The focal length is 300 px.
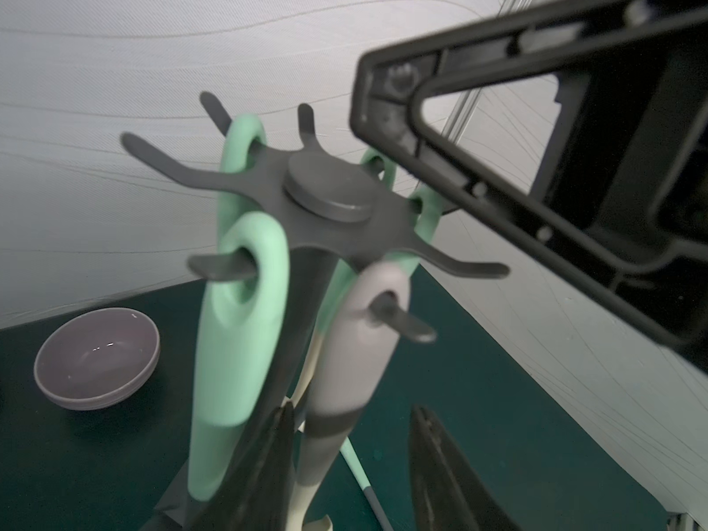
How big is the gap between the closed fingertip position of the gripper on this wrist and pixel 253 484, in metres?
0.04

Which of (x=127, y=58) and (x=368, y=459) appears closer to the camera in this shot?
(x=127, y=58)

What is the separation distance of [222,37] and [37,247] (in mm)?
330

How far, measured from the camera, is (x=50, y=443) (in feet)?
1.07

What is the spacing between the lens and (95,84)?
0.30 meters

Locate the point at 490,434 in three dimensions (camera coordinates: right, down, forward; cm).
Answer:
(22.4, 25.9, 49.8)

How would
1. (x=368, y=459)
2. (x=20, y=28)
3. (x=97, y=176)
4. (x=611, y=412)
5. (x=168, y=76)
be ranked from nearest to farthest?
(x=20, y=28), (x=168, y=76), (x=97, y=176), (x=368, y=459), (x=611, y=412)

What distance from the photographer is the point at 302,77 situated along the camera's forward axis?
0.41 meters

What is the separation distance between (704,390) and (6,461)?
909 mm

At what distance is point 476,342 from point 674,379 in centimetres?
29.8

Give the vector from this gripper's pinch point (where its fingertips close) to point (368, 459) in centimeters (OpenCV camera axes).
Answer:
(2.0, 20.0, 31.9)

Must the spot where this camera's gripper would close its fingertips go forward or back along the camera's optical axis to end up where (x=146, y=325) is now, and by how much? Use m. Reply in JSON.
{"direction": "forward", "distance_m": 0.288}

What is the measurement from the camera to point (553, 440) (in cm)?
52.7

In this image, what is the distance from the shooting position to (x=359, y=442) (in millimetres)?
426

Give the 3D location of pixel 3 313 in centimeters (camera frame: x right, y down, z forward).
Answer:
(-45.9, 5.9, 38.7)

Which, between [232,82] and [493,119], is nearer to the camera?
[232,82]

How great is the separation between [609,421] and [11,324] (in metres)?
0.98

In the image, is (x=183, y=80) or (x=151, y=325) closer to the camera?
(x=183, y=80)

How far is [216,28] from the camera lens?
0.32m

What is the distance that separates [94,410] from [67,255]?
190 mm

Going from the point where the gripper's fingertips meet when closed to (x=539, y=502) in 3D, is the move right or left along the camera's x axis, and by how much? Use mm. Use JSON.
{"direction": "right", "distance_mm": 272}

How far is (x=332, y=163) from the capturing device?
0.344ft

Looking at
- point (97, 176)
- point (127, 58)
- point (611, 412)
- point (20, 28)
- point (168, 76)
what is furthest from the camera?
point (611, 412)

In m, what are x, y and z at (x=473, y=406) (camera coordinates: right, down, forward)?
(0.205, 0.228, 0.523)

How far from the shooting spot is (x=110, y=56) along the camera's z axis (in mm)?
290

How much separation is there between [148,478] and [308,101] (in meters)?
0.49

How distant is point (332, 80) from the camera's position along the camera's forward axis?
0.44 m
